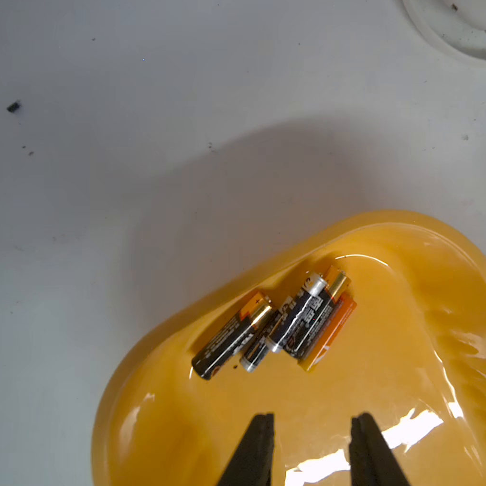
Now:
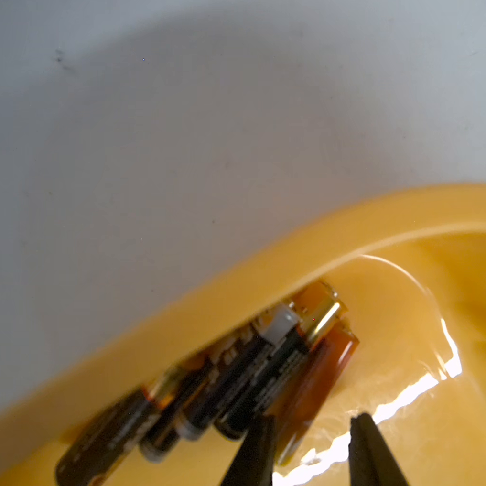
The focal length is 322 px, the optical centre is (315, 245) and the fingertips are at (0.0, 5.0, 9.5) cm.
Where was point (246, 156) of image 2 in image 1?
[300, 199]
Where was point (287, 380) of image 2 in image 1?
[323, 323]
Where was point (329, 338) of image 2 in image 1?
[342, 297]
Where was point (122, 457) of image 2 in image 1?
[231, 358]
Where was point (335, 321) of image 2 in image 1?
[345, 287]
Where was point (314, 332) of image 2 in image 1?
[334, 293]
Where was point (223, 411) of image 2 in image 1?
[289, 338]
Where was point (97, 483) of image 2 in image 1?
[215, 372]
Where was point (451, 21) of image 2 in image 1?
[411, 133]
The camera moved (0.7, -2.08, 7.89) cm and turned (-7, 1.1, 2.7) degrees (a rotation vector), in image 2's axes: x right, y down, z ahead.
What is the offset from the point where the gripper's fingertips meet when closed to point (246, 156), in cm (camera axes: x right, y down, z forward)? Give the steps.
Same point in image 1: (300, 199)
Lens distortion: small
Without the rotation = (300, 199) rotated by (7, -1.1, -2.7) degrees = (290, 159)
Parallax in x = 290 - 246 = 44 px
Pixels from centre = 290 - 315 = -25 px
Depth = (focal length × move right - pixels from centre × move ahead) / parallax = (322 × 0.7 - (-25) × 7.89) / 44 = (225.4 - (-197.25)) / 44 = 422.65 / 44 = 9.6 cm
Right of the camera ≈ -2.1 cm
Down from the camera ≈ -2.5 cm
From the fingertips = (right, down, depth) - fingertips = (-2.1, -2.5, 9.6) - (0.0, 5.0, 9.5) = (-2.1, -7.5, 0.1) cm
Between the fingers? no
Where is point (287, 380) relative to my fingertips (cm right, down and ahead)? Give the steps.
Same point in image 1: (323, 323)
Lens distortion: small
Without the rotation = (323, 323) rotated by (7, -1.1, -2.7) degrees = (319, 282)
Parallax in y = 282 - 380 = -98 px
Pixels from centre = 282 - 245 = 37 px
Depth = (focal length × move down - pixels from centre × move ahead) / parallax = (322 × (-2.08) - 37 × 7.89) / (-98) = (-669.76 - 291.93) / (-98) = -961.69 / (-98) = 9.8 cm
Right of the camera ≈ -0.8 cm
Down from the camera ≈ 3.9 cm
From the fingertips = (right, down, depth) - fingertips = (-0.8, 3.9, 9.8) - (0.0, 5.0, 9.5) = (-0.8, -1.1, 0.3) cm
Between the fingers? maybe
